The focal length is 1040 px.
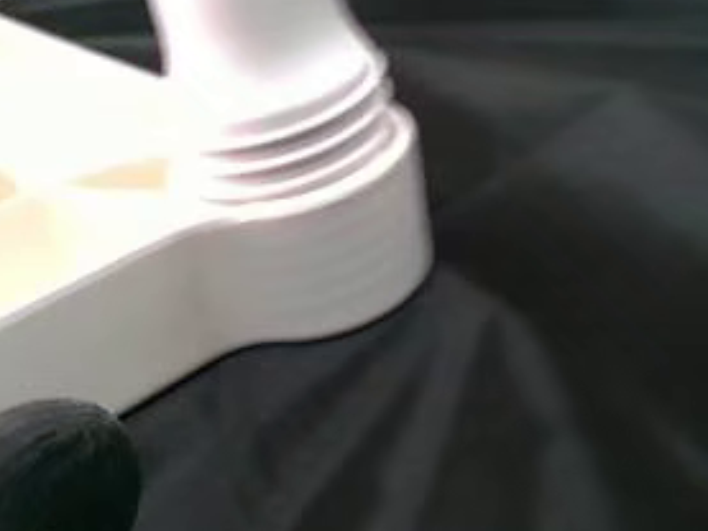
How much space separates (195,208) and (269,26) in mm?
44

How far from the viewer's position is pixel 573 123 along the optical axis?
0.33 m

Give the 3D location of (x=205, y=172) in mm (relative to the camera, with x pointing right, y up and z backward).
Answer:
(-34, 21, -238)

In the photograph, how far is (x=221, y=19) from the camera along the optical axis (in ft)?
0.73

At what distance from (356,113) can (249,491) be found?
87mm

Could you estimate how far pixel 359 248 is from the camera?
24.6 cm

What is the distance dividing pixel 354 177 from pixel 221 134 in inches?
1.25

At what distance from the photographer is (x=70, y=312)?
0.22 metres

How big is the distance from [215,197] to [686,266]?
11.6cm

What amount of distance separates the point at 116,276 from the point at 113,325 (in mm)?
12

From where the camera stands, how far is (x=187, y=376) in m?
0.26

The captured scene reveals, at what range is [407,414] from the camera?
0.23 metres

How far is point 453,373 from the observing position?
240 millimetres

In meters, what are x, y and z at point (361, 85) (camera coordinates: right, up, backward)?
(0.002, 0.041, -0.237)

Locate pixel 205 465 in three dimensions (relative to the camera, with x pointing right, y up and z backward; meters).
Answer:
(-0.033, -0.044, -0.226)

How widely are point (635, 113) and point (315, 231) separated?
5.45 inches

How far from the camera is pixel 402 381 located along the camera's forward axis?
24.1 cm

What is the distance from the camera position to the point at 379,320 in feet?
0.86
